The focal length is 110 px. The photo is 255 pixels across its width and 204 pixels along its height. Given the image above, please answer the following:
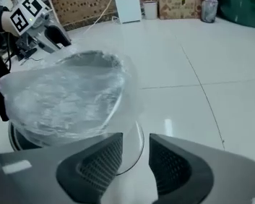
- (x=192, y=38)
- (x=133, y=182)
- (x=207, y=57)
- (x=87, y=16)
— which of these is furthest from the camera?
(x=87, y=16)

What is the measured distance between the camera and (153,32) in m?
0.911

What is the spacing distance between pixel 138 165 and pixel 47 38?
483 mm

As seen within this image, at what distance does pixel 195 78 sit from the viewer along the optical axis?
0.498 meters

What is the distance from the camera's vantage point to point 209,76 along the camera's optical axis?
0.481m

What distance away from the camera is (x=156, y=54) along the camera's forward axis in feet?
2.223

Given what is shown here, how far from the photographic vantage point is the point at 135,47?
78.2 centimetres

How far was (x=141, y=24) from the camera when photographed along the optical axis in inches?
44.07

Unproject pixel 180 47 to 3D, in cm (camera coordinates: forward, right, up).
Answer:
(68.0, 39.0, 39.4)

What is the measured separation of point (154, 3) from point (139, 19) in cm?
29.6

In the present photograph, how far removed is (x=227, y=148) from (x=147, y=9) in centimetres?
159.7

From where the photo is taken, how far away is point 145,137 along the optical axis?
402mm

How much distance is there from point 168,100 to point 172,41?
22.89 inches

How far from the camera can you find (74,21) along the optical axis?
1.586 meters

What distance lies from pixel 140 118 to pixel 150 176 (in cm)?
21.5

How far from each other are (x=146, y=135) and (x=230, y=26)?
157.0 centimetres

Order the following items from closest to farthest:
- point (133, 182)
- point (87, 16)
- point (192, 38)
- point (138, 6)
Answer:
point (133, 182), point (192, 38), point (138, 6), point (87, 16)

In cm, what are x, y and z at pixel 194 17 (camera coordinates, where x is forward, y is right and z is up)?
(101.6, 88.4, 109.0)

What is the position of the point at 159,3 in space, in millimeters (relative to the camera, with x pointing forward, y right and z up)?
(960, 387, 1195)

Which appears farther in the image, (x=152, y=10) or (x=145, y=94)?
(x=152, y=10)

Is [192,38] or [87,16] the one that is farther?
[87,16]

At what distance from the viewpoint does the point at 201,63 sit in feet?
1.787

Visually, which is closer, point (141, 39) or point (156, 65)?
point (156, 65)
